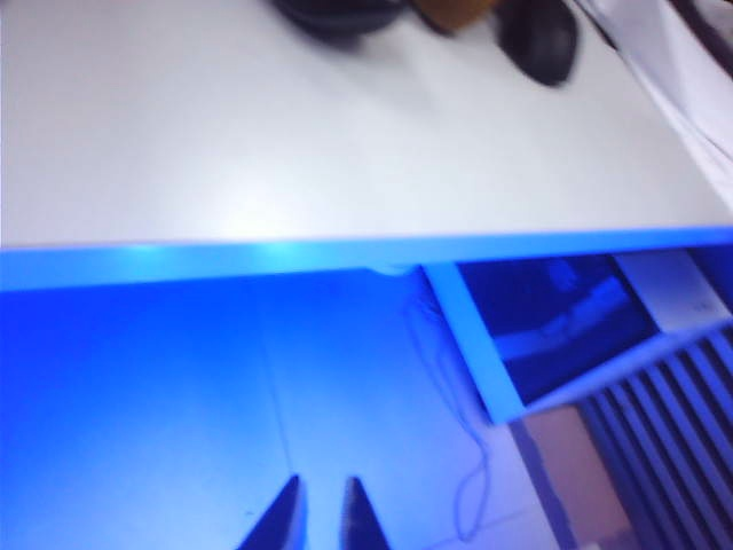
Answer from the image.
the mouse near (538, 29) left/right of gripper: right
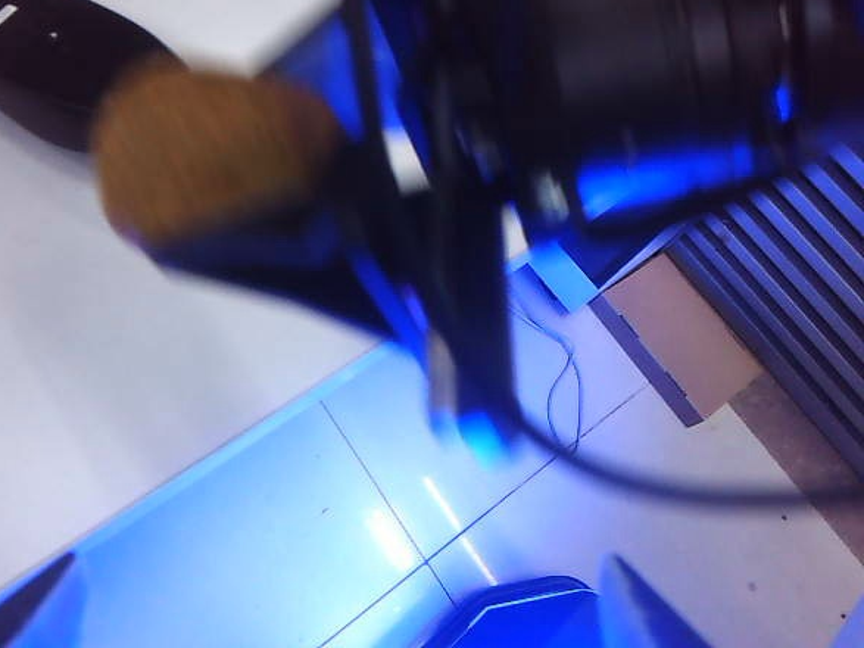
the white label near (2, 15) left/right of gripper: left
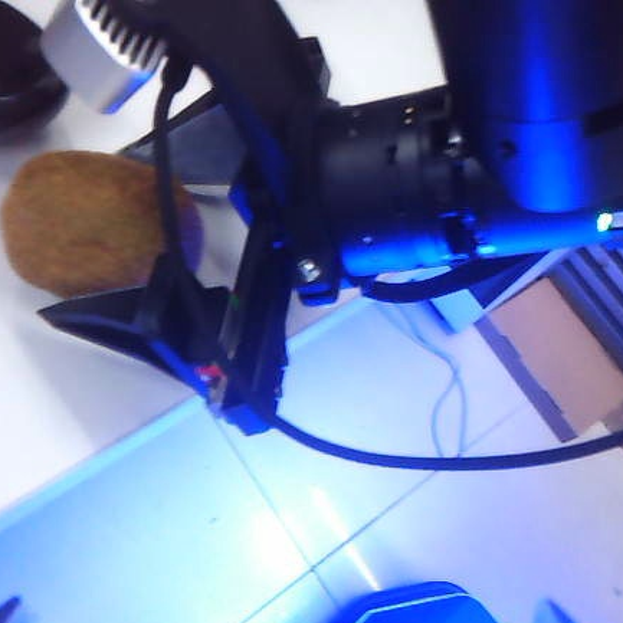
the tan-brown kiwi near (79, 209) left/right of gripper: left
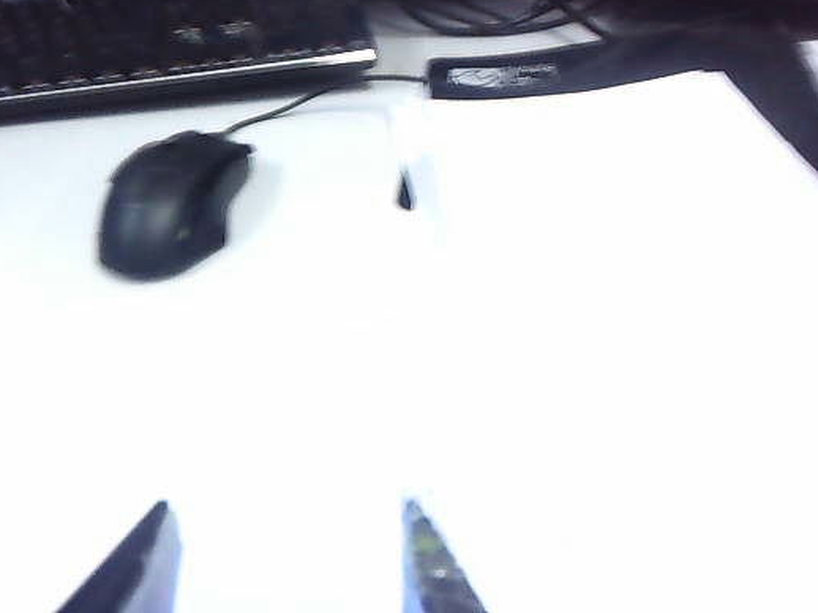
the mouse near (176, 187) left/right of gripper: left
